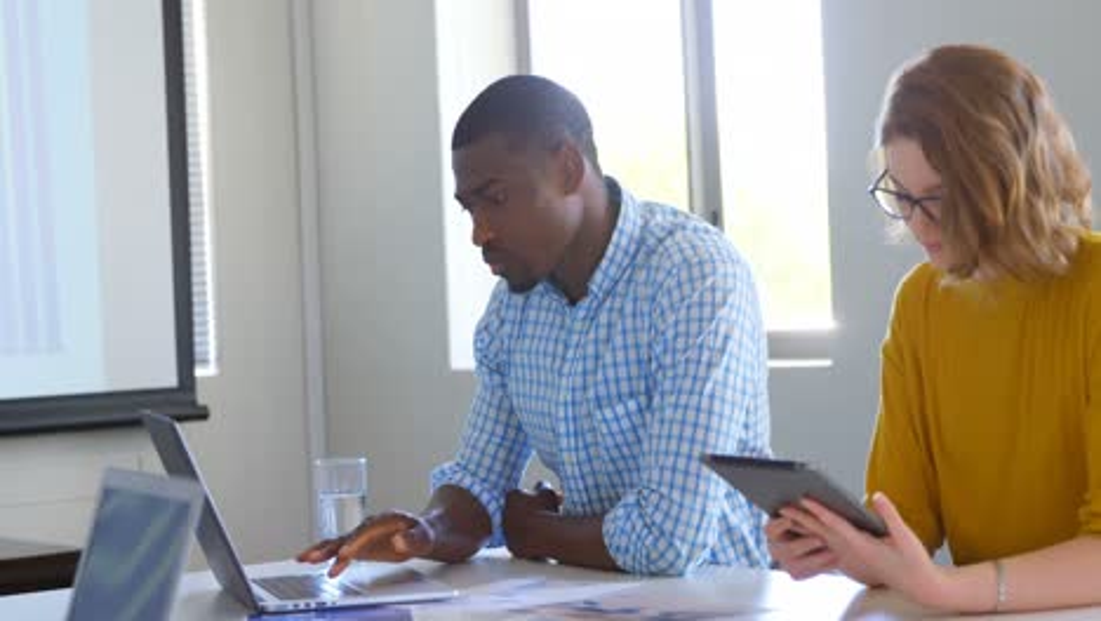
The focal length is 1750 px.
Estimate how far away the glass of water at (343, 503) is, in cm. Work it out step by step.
Edge pixels: (338, 457), (338, 537)
Physical size ≈ 11.2 cm
Size in pixels = 537 - 457 = 80 px
Distance from the camera = focal length * physical size / size in pixels = 1750 * 11.2 / 80 = 245.0 cm
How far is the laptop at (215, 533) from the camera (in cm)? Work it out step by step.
Edge pixels: (140, 415), (448, 599)
Physical size ≈ 44.5 cm
Size in pixels = sqrt((448 - 140)^2 + (599 - 415)^2) = 359 px
Distance from the camera = focal length * physical size / size in pixels = 1750 * 44.5 / 359 = 216.9 cm
